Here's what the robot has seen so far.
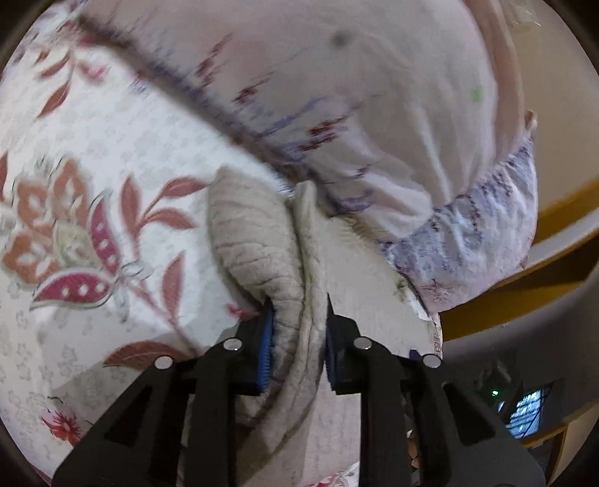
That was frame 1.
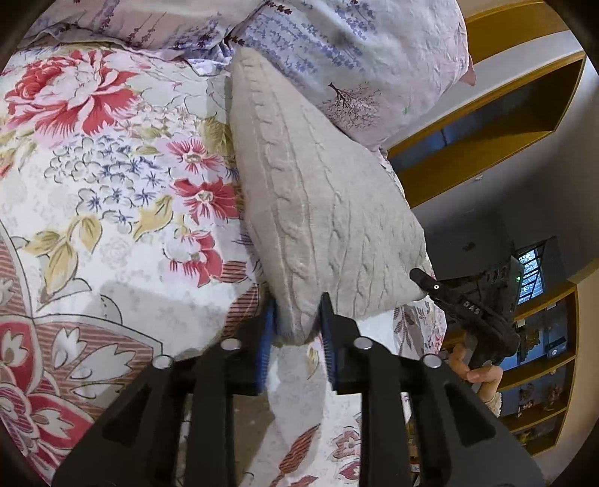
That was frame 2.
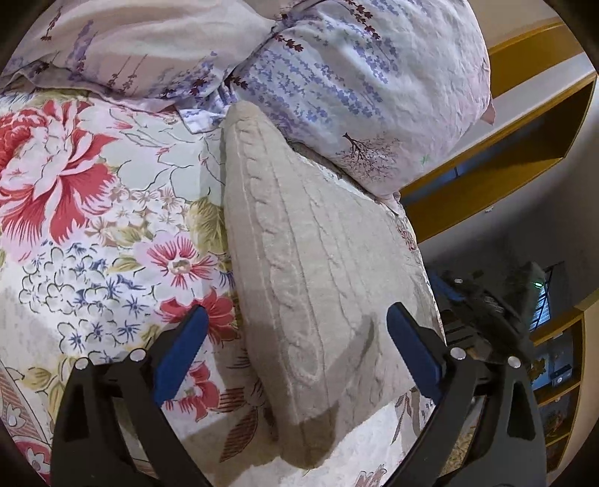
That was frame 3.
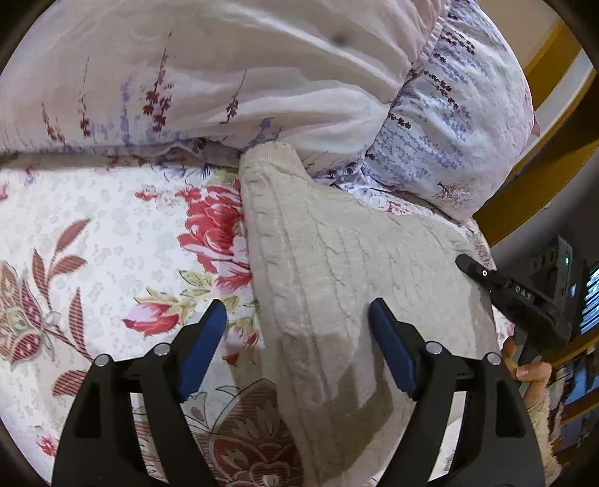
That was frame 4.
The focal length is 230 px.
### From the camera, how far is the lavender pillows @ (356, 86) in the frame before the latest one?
20.9cm.

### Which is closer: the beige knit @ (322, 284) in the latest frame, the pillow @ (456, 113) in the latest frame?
Closer: the beige knit

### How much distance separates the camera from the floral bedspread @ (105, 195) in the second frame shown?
Approximately 7.7cm.

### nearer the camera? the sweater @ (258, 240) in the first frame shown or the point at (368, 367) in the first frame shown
It's the point at (368, 367) in the first frame shown.

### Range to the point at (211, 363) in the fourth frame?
It's about 11.5cm away.

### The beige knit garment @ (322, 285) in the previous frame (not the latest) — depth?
It's 11.4cm away.

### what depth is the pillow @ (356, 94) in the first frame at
Roughly 13.5cm.

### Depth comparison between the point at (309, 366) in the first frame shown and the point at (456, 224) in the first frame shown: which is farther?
I'd go with the point at (456, 224) in the first frame shown.

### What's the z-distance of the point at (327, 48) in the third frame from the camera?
16.9cm or so.

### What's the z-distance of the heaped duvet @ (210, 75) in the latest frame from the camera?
11.4cm or so.

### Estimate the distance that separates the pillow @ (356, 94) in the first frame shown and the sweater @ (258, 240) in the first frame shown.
About 12.3cm.

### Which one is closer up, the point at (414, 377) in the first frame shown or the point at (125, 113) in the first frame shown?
The point at (414, 377) in the first frame shown is closer to the camera.

